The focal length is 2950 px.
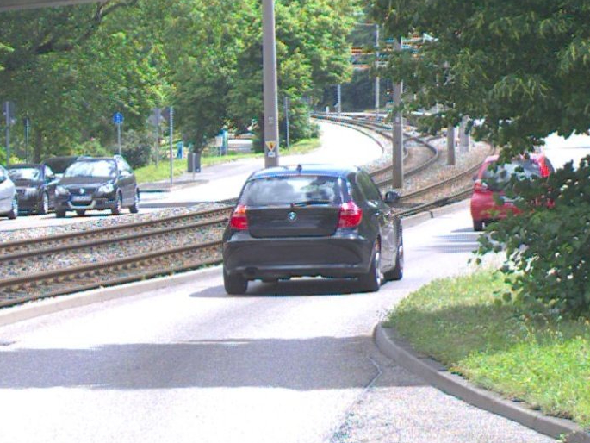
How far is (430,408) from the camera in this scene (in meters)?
18.2

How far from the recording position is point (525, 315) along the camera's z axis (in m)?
23.3

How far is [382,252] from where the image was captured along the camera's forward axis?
1245 inches

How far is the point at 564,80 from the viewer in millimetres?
21885

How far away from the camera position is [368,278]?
1264 inches

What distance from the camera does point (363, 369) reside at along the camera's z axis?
21.6m

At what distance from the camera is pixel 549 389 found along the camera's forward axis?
689 inches

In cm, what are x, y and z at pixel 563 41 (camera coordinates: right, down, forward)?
(198, -131, 2175)

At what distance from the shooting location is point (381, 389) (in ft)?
64.4

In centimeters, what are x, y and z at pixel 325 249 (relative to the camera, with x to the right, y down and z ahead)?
(32, 29, 3128)

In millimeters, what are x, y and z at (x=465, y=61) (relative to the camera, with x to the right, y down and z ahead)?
(1282, -1197, 22237)

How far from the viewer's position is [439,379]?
20.5 m

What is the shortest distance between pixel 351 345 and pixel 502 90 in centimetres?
289
